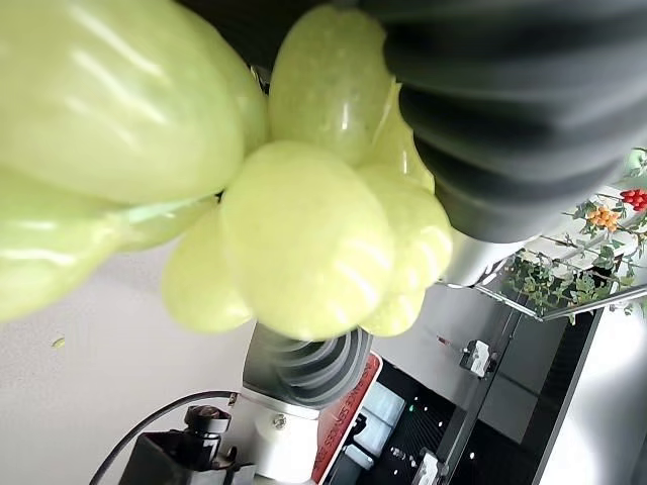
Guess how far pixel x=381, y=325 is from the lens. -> Maybe 0.10 m.
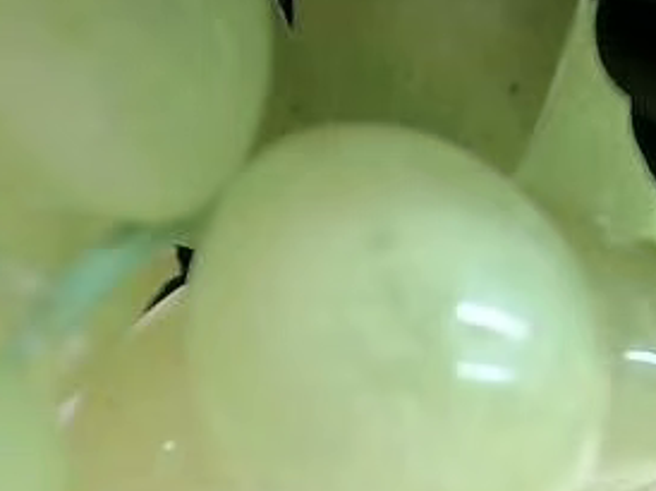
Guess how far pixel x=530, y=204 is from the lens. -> Maybe 0.07 m.
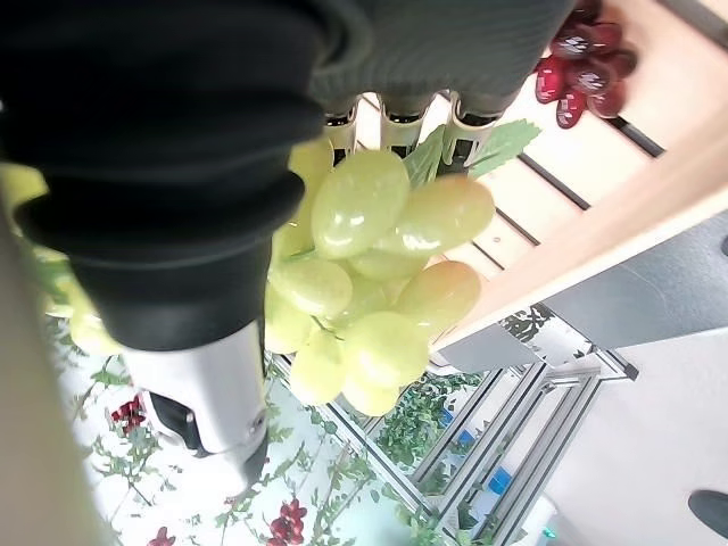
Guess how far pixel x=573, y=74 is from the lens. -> Maybe 0.22 m.
